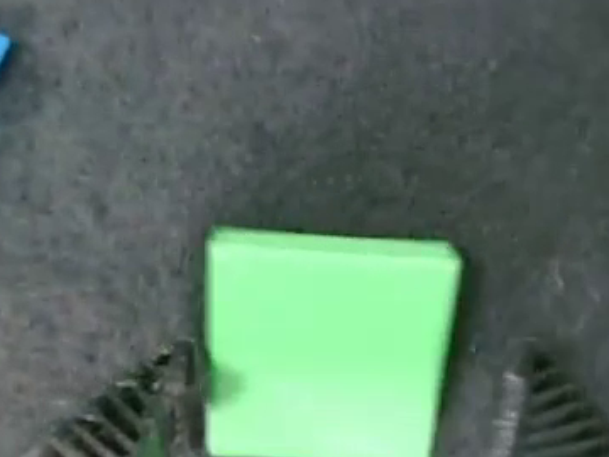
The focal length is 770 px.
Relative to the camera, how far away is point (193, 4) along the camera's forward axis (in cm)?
10.7

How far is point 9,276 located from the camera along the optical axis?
118 millimetres

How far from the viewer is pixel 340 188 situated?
11.7 cm

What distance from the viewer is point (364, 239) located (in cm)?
11.9

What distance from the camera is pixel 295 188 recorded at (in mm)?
117

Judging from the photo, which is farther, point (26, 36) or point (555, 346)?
point (555, 346)

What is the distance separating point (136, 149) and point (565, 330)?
0.074 metres

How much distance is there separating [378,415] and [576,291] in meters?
0.037

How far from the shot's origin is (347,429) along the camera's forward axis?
0.126 metres

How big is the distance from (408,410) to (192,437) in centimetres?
3.6

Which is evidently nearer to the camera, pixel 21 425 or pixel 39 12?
pixel 39 12

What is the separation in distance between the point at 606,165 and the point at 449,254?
0.087 ft

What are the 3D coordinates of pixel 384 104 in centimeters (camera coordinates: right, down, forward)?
(1.2, -1.8, 11.3)

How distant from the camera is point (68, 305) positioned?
0.121 m

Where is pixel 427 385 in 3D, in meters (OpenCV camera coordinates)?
(0.020, 0.025, 0.123)

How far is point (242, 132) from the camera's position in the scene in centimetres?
11.3

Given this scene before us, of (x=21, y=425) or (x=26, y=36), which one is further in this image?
(x=21, y=425)

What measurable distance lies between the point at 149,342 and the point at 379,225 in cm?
4.2

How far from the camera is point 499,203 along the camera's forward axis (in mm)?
120

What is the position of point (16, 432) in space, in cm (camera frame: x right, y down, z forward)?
(-4.9, 3.5, 12.8)

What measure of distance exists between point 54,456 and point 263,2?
67 millimetres
